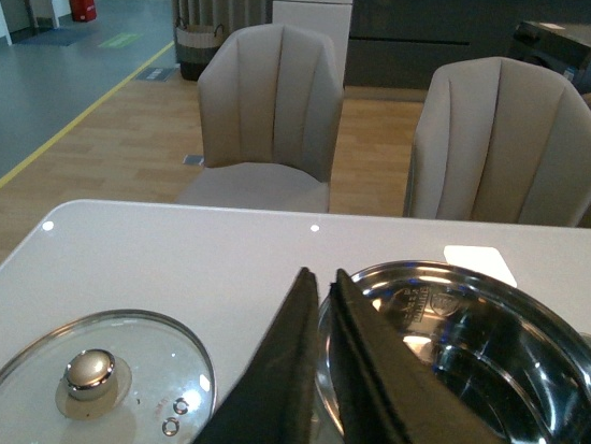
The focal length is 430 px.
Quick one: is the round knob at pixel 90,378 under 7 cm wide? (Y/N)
Y
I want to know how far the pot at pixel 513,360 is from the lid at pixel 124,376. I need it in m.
approximately 0.382 m
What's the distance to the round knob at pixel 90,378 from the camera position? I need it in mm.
approximately 399 mm
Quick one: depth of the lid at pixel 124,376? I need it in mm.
approximately 435 mm
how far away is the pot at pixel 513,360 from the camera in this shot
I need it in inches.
approximately 15.8 in
